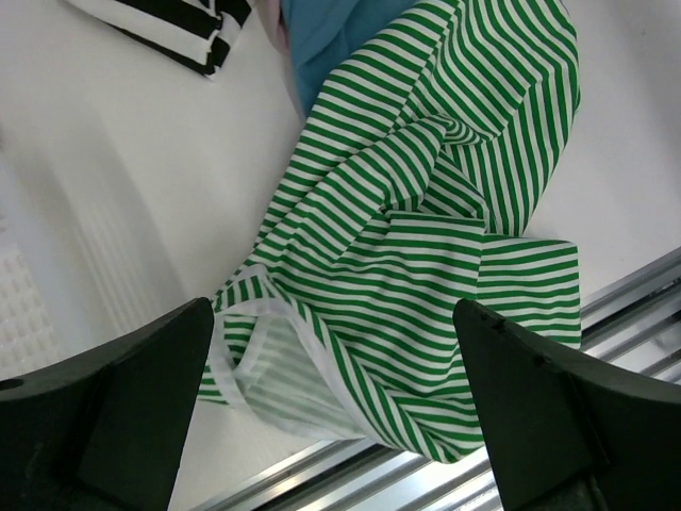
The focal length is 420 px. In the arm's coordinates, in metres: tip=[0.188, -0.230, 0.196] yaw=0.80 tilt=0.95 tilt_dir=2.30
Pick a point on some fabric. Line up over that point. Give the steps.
Fabric: at (433, 138)
Going straight down, the gripper lands at: (315, 301)
Offset right in the picture ≈ 0.081 m
Offset up in the picture ≈ 0.118 m
Picture right, in the arm's axes = (cos(yaw), sin(yaw)) = (cos(0.80), sin(0.80)) = (0.697, 0.717)
Picture up, in the arm's axes = (-sin(yaw), cos(yaw)) = (-0.717, 0.697)
Move = offset right · picture right + offset up · picture up = 0.081 · (0.697, 0.717) + 0.118 · (-0.717, 0.697) = (-0.028, 0.140) m
New position = tip + move = (0.188, -0.230) + (-0.028, 0.140) = (0.160, -0.090) m
Distance to move = √((-0.028)² + 0.140²) = 0.143 m
Lined up before moving (within 0.02 m)? 0.143 ≥ 0.02, so no
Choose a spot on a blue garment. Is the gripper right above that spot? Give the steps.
Blue garment: at (327, 29)
Going straight down, the gripper lands at: (315, 301)
Offset right in the picture ≈ 0.004 m
Offset up in the picture ≈ 0.201 m
Picture right, in the arm's axes = (cos(yaw), sin(yaw)) = (cos(0.80), sin(0.80)) = (0.697, 0.717)
Picture up, in the arm's axes = (-sin(yaw), cos(yaw)) = (-0.717, 0.697)
Move = offset right · picture right + offset up · picture up = 0.004 · (0.697, 0.717) + 0.201 · (-0.717, 0.697) = (-0.141, 0.143) m
New position = tip + move = (0.188, -0.230) + (-0.141, 0.143) = (0.047, -0.087) m
Distance to move = √((-0.141)² + 0.143²) = 0.201 m
Lined up (within 0.02 m)? 0.201 ≥ 0.02, so no
